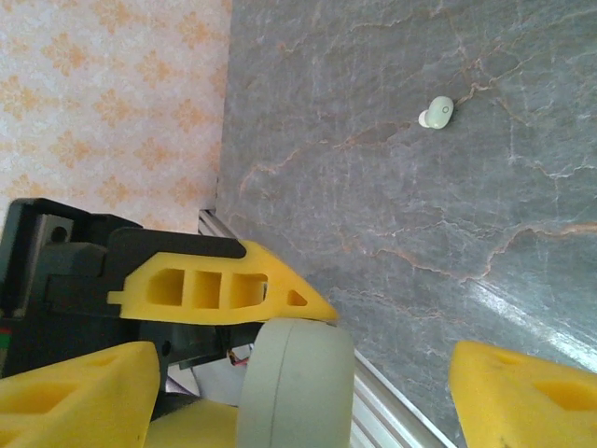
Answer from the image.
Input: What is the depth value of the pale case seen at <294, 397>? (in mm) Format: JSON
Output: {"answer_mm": 84}
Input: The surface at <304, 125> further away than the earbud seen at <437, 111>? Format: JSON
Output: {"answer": true}
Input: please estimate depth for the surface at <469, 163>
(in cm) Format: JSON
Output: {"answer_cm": 23.9}
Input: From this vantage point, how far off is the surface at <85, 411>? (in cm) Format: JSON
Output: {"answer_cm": 6.4}
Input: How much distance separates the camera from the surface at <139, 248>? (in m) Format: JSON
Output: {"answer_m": 0.105}
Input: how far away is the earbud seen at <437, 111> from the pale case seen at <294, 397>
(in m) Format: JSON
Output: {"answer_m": 0.217}
